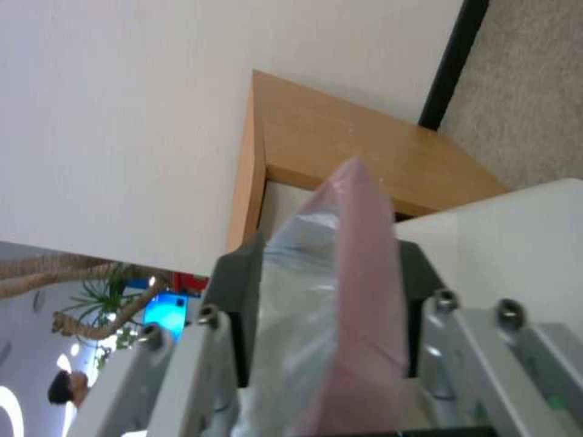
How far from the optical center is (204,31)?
0.556 m

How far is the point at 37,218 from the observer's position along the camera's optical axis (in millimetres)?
657

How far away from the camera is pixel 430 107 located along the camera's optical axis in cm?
67.7

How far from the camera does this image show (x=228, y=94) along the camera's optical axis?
60.7 cm

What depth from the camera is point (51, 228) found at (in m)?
0.669

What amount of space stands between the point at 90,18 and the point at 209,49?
206 mm

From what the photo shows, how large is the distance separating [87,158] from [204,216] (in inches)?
10.08

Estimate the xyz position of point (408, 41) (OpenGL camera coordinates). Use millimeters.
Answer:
(244, 282, -621)

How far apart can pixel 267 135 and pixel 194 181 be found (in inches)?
14.71

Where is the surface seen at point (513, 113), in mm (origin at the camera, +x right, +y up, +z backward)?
(396, 143, -525)

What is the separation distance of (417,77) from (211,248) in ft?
1.873

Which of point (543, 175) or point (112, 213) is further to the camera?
point (112, 213)

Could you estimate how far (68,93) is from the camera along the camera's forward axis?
562 millimetres

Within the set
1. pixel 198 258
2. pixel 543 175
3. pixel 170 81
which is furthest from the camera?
pixel 198 258

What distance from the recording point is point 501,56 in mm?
566

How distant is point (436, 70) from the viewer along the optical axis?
0.653m

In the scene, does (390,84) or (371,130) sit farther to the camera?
(390,84)

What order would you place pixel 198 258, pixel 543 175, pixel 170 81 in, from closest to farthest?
pixel 543 175 < pixel 170 81 < pixel 198 258

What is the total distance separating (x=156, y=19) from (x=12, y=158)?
1.232 feet

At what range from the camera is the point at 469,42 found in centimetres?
63.3

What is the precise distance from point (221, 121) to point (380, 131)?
324mm

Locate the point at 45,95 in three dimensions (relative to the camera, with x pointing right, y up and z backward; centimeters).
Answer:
(-47.4, 17.8, -55.9)

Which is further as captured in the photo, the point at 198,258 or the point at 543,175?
the point at 198,258
